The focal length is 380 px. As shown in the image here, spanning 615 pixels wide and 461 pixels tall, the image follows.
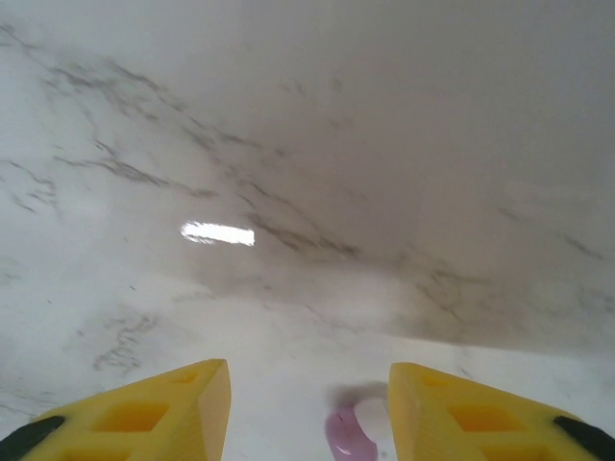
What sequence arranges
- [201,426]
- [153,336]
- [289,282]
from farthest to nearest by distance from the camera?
[153,336]
[289,282]
[201,426]

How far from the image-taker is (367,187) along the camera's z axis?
8.8 centimetres

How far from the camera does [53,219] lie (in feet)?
0.372

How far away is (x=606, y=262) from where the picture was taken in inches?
3.29

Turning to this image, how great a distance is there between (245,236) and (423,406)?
0.058 meters

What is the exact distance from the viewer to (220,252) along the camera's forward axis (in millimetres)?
105

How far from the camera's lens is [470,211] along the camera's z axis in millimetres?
85

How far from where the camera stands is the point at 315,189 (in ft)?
0.298

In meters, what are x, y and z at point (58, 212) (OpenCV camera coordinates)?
(-0.074, -0.006, 0.112)

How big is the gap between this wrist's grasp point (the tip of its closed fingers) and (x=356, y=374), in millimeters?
26

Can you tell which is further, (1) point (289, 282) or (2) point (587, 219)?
(1) point (289, 282)

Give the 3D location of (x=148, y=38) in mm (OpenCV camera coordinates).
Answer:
(-35, -43, 84)

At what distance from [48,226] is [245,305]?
65 mm

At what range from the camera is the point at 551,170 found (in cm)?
7.8

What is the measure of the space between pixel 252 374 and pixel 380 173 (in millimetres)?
79

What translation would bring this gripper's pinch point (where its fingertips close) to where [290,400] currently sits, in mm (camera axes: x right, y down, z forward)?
(-6, 20, 33)

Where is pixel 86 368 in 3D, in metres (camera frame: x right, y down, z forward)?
(-0.084, 0.051, 0.143)

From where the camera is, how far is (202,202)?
0.099 meters

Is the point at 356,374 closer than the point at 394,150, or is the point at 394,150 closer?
the point at 394,150

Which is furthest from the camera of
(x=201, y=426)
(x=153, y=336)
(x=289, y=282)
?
(x=153, y=336)

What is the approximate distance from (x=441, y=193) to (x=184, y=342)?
3.64 inches

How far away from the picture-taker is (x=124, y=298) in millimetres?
122

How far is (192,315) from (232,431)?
5.4 centimetres

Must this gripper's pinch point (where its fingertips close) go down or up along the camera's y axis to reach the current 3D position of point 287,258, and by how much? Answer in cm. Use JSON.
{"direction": "up", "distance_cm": 2.9}

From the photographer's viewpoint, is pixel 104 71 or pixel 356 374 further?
pixel 356 374

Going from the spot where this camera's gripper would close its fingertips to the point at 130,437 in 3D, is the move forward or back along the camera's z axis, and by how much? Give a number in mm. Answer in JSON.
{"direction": "back", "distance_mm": 34}

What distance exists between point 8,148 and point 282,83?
0.270ft
